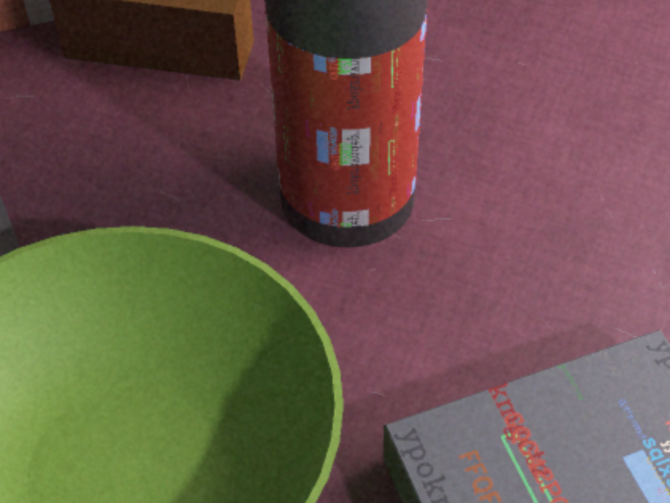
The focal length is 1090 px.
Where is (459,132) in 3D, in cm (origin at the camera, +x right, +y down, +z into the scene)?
(6.3, -6.1, 55.2)

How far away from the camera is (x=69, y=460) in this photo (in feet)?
1.430

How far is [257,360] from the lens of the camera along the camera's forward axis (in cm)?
44.6

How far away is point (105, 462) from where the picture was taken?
1.427 ft

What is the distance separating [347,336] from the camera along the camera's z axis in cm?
47.4

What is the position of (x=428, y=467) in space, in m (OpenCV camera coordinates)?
(0.035, 0.081, 0.404)

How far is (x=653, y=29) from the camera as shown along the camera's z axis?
60.2 cm

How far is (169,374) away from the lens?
1.504 feet

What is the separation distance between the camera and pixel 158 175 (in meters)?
0.535

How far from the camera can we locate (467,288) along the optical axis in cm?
48.9

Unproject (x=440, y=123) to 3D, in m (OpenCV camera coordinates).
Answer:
(0.054, -0.066, 0.556)

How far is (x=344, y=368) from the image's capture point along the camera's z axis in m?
0.464
